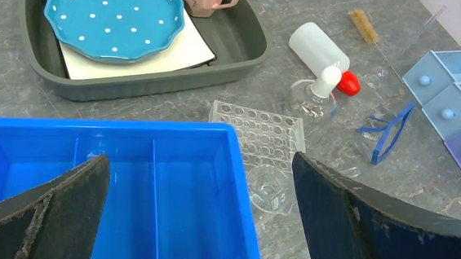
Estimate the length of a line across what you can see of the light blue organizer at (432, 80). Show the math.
Actual size ≈ 13.2 cm
Edge pixels: (432, 50), (432, 124)
Size in the image = 124 − 50 = 74 px
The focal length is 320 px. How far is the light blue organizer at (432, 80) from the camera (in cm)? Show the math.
Distance = focal length × actual size / size in the image = 320 × 13.2 / 74 = 57.1 cm
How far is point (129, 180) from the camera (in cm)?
39.1
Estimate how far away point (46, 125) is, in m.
0.321
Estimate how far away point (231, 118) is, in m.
0.449
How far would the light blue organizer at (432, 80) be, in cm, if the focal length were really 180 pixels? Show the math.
Distance = focal length × actual size / size in the image = 180 × 13.2 / 74 = 32.1 cm
